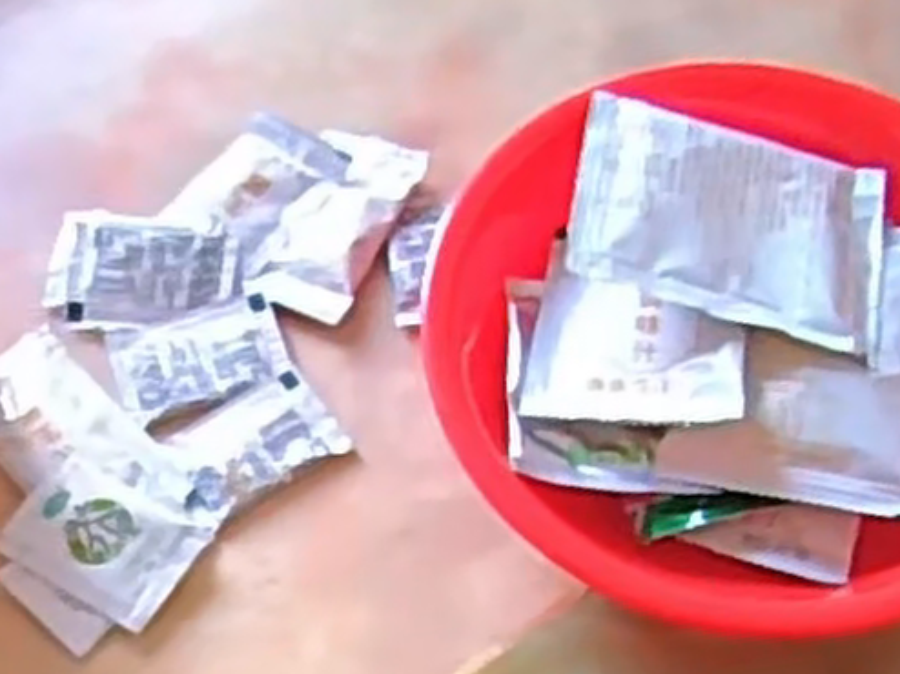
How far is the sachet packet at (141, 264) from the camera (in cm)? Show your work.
Edges: (48, 264), (240, 289)
True span ≈ 6.1 cm
Span in pixels = √((240 - 48)² + (289 - 264)²) = 194 px
Focal length ≈ 1450 px
Depth = focal length × true span / span in pixels = 1450 × 6.1 / 194 = 45.6 cm
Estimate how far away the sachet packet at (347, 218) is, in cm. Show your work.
Edges: (382, 138), (288, 314)
True span ≈ 6.4 cm
Span in pixels = √((382 - 288)² + (314 - 138)²) = 200 px
Depth = focal length × true span / span in pixels = 1450 × 6.4 / 200 = 46.4 cm
